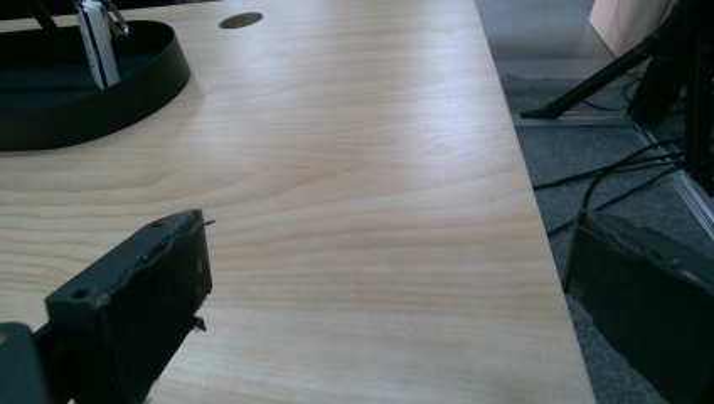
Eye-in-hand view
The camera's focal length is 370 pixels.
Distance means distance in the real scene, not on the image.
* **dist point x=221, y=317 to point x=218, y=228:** 5.1 cm
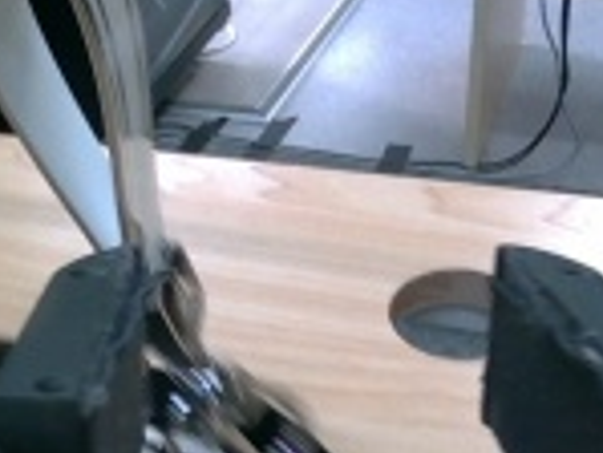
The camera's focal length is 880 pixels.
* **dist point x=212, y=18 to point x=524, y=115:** 80.2 cm
